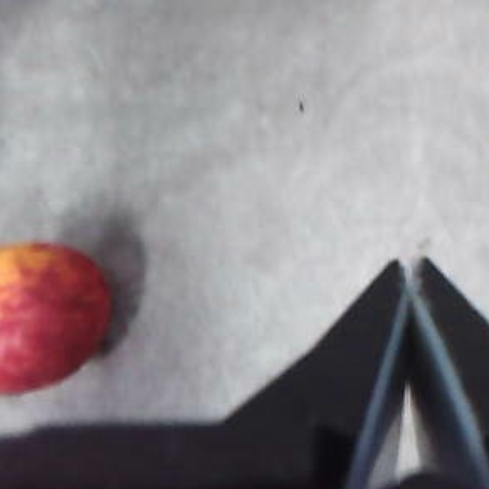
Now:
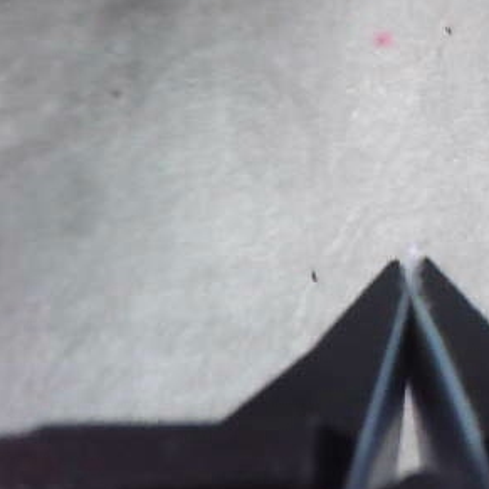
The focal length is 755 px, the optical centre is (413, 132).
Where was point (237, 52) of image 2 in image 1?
[438, 71]
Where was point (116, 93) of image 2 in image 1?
[302, 105]
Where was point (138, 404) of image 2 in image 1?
hidden
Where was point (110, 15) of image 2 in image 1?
[295, 7]
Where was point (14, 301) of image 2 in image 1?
[198, 328]
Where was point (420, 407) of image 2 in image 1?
on the gripper
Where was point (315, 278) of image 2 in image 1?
out of view
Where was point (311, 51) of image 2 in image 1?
out of view
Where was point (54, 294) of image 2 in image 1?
[237, 329]
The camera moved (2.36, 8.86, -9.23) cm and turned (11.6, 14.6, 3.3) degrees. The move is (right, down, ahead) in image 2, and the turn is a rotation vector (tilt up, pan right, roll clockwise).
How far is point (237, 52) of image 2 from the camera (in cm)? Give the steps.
Same point in image 1: (438, 71)
Lens distortion: small
Corrected for the turn = (438, 71) rotated by (-11.6, -14.6, -3.3) degrees = (243, 230)
Shift in y = 230 − 52 = 178 px
Pixels from centre = 230 − 132 = 98 px
Depth = (focal length × move down − pixels from centre × move ahead) ÷ shift = (755 × 8.86 − 98 × (-9.23)) ÷ 178 = (6689.3 − (-904.54)) ÷ 178 = 7593.84 ÷ 178 = 42.7 cm
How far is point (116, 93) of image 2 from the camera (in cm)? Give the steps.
Same point in image 1: (302, 105)
Lens distortion: small
Corrected for the turn = (302, 105) rotated by (-11.6, -14.6, -3.3) degrees = (92, 277)
Shift in y = 277 − 93 = 184 px
Pixels from centre = 277 − 132 = 145 px
Depth = (focal length × move down − pixels from centre × move ahead) ÷ shift = (755 × 8.86 − 145 × (-9.23)) ÷ 184 = (6689.3 − (-1338.35)) ÷ 184 = 8027.65 ÷ 184 = 43.6 cm
